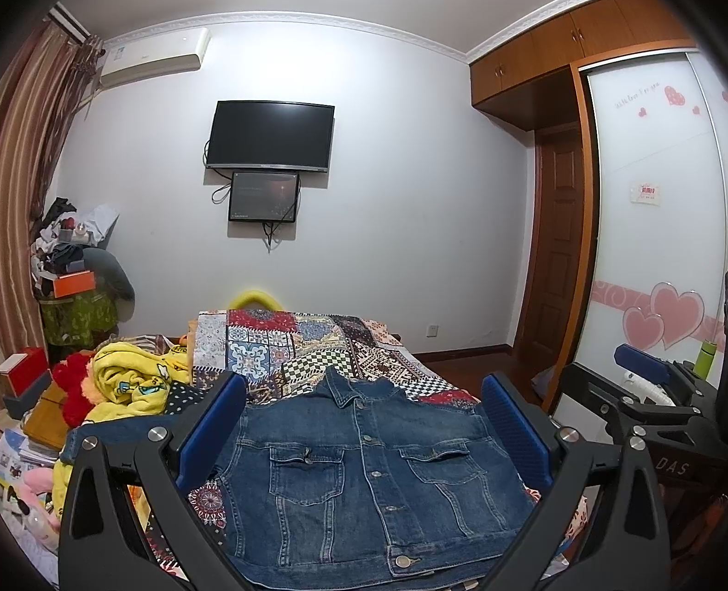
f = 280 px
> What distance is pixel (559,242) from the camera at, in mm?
1776mm.
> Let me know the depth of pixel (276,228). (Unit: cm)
158.8cm.
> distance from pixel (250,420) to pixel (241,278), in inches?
49.9in.
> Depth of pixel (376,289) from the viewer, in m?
1.870m.
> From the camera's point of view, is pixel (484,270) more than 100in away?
No.
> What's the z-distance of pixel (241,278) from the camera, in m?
1.596m.
